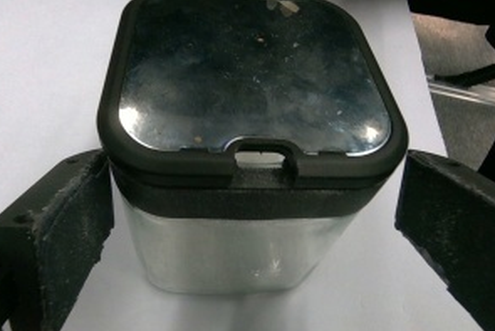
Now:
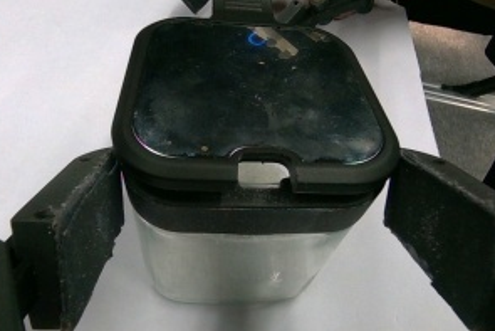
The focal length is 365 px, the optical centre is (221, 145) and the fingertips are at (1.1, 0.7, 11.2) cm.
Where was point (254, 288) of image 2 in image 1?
[252, 277]
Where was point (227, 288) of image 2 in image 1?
[223, 277]
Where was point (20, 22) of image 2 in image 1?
out of view
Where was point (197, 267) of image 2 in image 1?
[191, 255]
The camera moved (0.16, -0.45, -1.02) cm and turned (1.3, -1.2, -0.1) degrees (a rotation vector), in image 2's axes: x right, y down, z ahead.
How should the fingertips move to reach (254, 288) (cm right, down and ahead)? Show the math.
In image 1: (252, 277)
Lens distortion: small
Corrected for the turn = (252, 277) rotated by (-1.3, 1.2, 0.1) degrees = (260, 287)
Parallax in x = 260 - 254 = 6 px, too small to triangulate
Depth ≈ 13.6 cm
Right of the camera = (x - centre x) · depth / focal length = (254 - 221) · 13.6 / 365 = 1.2 cm
Down from the camera = (y - centre y) · depth / focal length = (288 - 145) · 13.6 / 365 = 5.3 cm
From the fingertips = (right, down, depth) - fingertips = (1.2, 5.3, 13.6) - (1.1, 0.7, 11.2) = (0.1, 4.6, 2.4) cm
If I closed now, would that point be between the fingertips? no
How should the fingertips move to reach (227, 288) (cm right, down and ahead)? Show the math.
In image 1: (223, 277)
Lens distortion: small
Corrected for the turn = (223, 277) rotated by (-1.3, 1.2, 0.1) degrees = (230, 286)
Parallax in x = 230 - 227 = 3 px, too small to triangulate
Depth ≈ 12.6 cm
Right of the camera = (x - centre x) · depth / focal length = (227 - 221) · 12.6 / 365 = 0.2 cm
Down from the camera = (y - centre y) · depth / focal length = (288 - 145) · 12.6 / 365 = 4.9 cm
From the fingertips = (right, down, depth) - fingertips = (0.2, 4.9, 12.6) - (1.1, 0.7, 11.2) = (-0.9, 4.2, 1.4) cm
If I closed now, would that point be between the fingertips? no
